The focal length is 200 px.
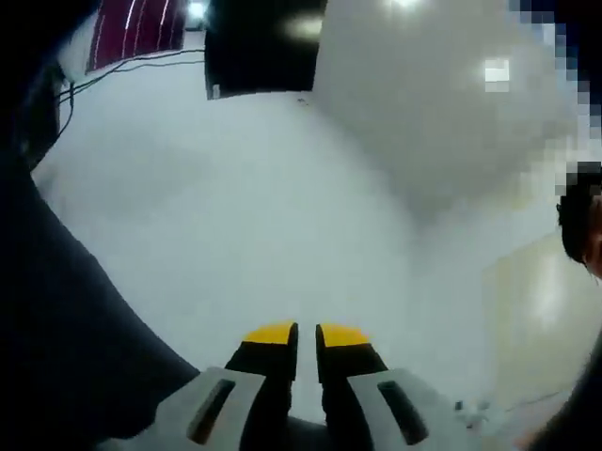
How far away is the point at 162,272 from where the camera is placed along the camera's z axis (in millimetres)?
457

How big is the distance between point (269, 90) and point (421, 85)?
996 millimetres

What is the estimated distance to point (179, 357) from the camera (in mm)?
367

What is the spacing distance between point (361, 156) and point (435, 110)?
0.651 meters

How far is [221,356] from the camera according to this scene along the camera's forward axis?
46.0cm

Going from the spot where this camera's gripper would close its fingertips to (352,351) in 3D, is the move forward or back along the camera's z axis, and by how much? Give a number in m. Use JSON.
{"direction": "back", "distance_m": 0.050}

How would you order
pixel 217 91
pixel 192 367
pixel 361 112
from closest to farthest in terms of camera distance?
pixel 217 91, pixel 192 367, pixel 361 112

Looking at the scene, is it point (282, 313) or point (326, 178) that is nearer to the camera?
point (282, 313)

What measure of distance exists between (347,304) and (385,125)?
1.132 m

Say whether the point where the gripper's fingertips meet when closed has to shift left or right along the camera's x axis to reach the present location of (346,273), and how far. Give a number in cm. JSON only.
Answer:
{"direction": "right", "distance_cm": 17.4}

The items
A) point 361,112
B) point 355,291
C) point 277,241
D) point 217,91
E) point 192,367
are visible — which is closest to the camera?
point 217,91

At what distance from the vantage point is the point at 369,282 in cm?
88.8

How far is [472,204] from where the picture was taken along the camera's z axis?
1.002 m

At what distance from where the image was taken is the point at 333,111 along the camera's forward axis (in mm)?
1291

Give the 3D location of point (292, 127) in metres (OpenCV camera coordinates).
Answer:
(-0.087, -0.619, 1.056)

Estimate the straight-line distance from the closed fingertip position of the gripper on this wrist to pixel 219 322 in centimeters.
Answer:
50.3

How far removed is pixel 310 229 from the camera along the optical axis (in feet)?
2.706

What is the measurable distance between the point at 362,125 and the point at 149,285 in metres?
1.483

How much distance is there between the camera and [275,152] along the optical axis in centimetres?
89.4

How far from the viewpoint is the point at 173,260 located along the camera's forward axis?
0.489m

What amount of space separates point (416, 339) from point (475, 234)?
2.276 feet

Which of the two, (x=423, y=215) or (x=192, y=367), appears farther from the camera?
(x=423, y=215)

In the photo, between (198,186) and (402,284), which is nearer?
(198,186)

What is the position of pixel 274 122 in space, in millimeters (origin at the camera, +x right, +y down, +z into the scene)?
(-183, -615, 985)

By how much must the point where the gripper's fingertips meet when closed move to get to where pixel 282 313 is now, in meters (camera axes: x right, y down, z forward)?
(-0.078, 0.218, 0.494)

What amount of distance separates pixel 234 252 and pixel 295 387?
507 millimetres

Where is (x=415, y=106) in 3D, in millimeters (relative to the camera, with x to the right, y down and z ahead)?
(659, -764, 897)
